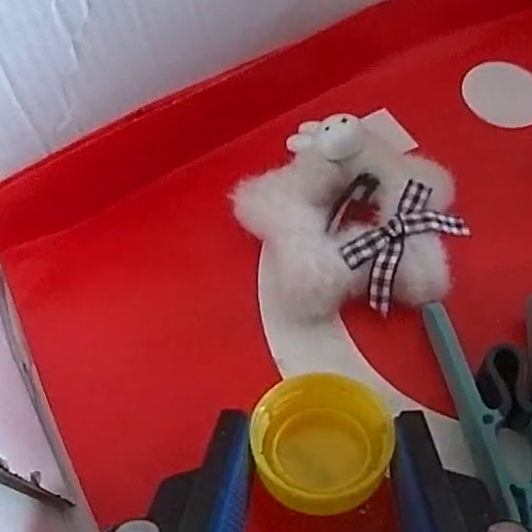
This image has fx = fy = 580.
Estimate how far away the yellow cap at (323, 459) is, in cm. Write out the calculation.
Physical span ≈ 3.1 cm
Edges: (315, 374), (329, 514)
Span in the image = √((329 - 315)² + (514 - 374)²) = 141 px
Distance from the camera = focal length · physical span / span in the image = 580 · 3.1 / 141 = 12.8 cm
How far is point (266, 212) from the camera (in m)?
0.155
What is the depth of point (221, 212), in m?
0.171
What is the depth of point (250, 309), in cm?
15.5
